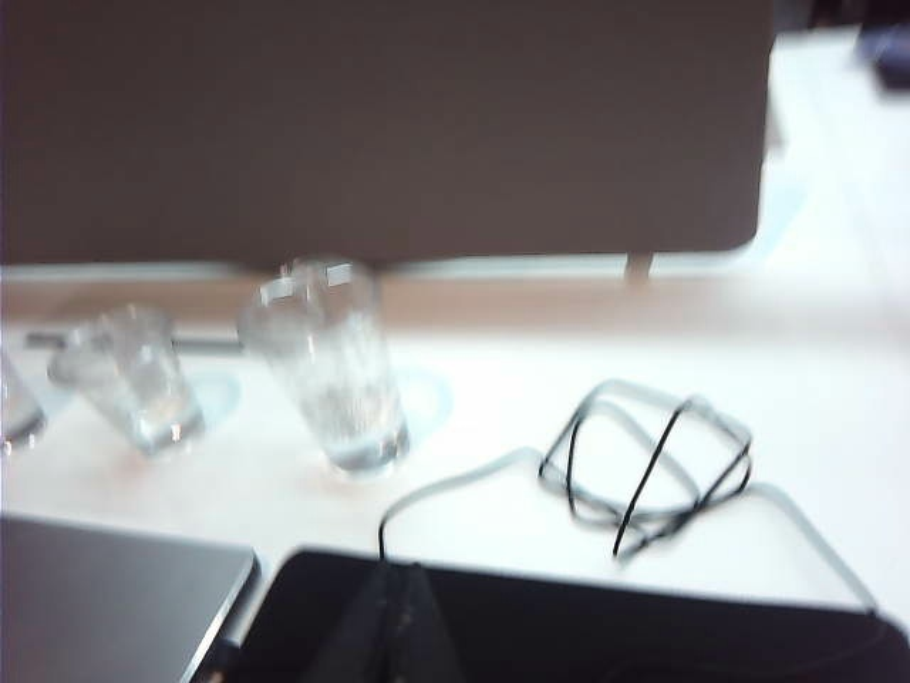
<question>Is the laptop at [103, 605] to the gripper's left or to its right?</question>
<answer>Left.</answer>
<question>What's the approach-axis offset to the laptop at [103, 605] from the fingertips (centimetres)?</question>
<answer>Roughly 20.0 centimetres.</answer>
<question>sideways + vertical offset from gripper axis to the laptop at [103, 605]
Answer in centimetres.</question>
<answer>Left 22.8 centimetres, down 28.4 centimetres.</answer>
